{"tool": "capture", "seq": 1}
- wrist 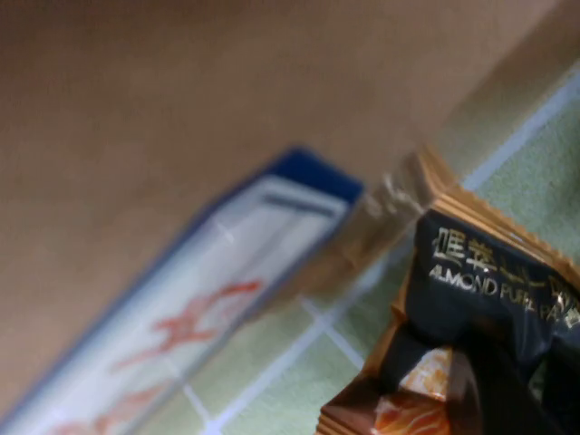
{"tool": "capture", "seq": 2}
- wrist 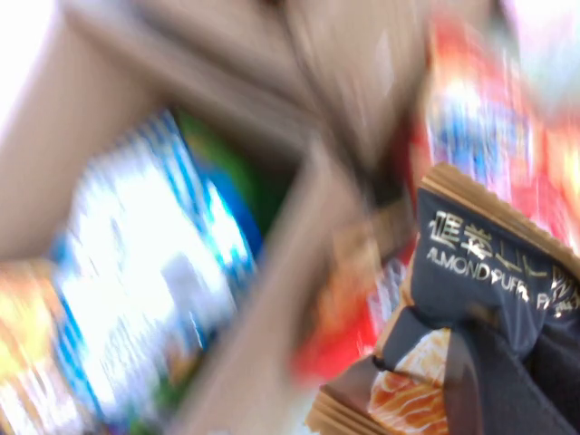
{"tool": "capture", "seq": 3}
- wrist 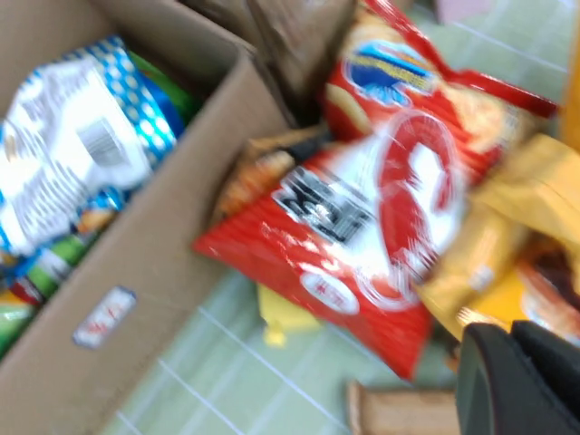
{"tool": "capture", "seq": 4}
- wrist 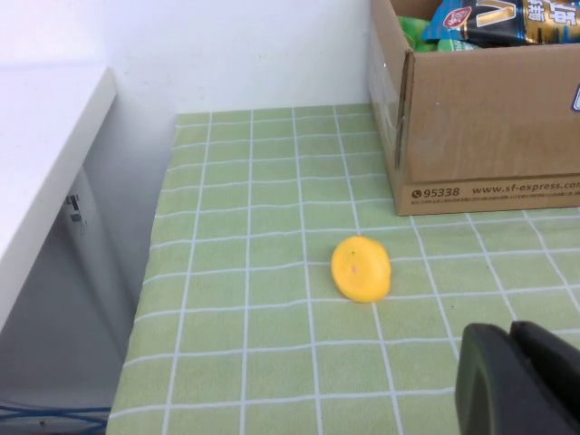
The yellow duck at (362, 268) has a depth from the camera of 16.4 inches.
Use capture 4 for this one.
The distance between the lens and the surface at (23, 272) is 18.0 inches.
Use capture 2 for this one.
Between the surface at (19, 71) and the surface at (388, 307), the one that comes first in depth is the surface at (388, 307).
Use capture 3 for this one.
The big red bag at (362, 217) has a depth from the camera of 11.6 inches.
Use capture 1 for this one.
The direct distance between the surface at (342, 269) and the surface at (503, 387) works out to 2.5 inches.
